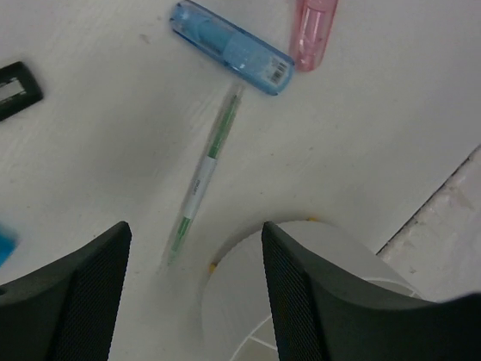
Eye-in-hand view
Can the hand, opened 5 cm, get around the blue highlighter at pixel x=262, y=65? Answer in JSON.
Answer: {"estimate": true}
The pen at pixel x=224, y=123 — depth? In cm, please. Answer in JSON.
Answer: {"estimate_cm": 23.5}
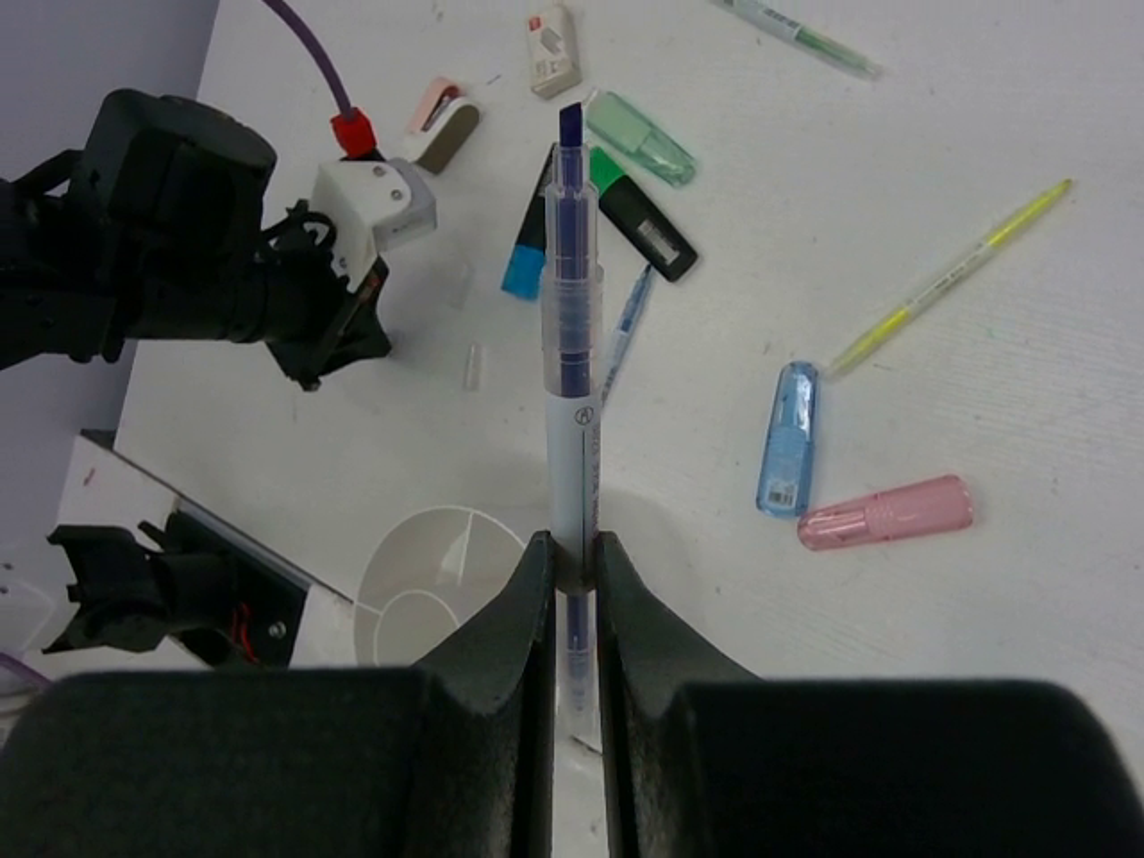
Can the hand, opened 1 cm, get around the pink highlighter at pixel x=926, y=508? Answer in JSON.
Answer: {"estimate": false}
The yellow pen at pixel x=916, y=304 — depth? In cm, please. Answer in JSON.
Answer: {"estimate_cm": 36.3}
